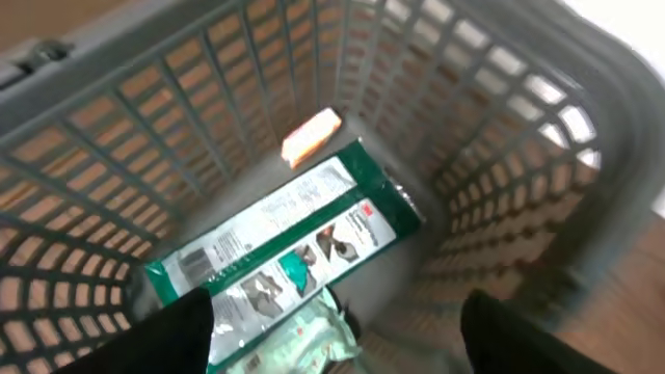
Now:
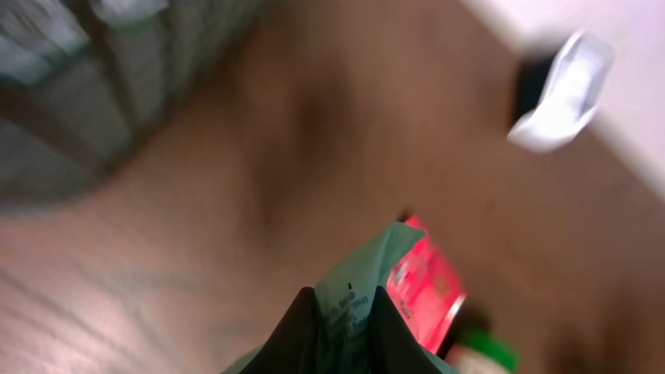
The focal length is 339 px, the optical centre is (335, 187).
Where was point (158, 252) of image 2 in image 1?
out of view
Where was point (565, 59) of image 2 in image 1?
out of view
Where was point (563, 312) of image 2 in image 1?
out of view
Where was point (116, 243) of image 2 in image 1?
out of view
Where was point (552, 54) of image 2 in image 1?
out of view
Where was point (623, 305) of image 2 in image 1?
out of view
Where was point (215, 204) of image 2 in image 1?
out of view
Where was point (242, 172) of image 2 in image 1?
out of view
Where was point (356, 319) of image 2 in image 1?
on the gripper
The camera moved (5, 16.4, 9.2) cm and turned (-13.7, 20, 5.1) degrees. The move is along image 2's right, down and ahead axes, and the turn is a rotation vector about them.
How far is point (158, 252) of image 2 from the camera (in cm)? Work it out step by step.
Match in image 1: out of view, so can't triangulate
Depth by eye ≈ 30.4 cm
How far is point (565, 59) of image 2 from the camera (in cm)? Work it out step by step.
Match in image 1: out of view, so can't triangulate
Depth by eye ≈ 44.1 cm
